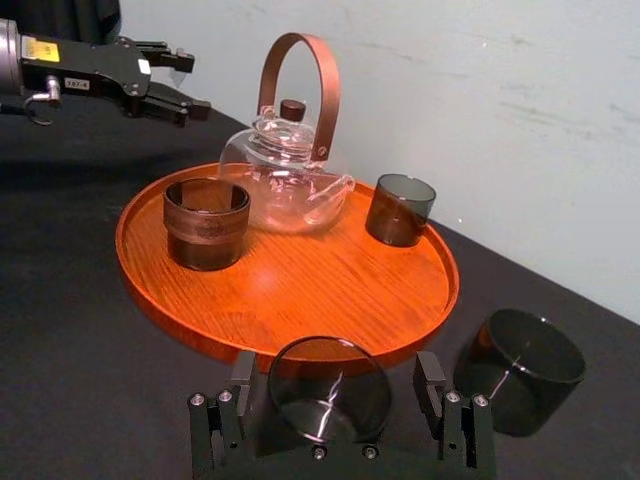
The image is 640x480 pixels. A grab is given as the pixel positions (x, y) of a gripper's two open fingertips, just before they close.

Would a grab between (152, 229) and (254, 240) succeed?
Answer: Yes

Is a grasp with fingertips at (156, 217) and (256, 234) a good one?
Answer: Yes

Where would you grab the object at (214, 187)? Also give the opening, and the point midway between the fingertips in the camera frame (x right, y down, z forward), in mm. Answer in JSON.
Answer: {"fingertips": [[153, 221], [258, 225]], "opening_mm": 90, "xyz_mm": [-102, -20, 352]}

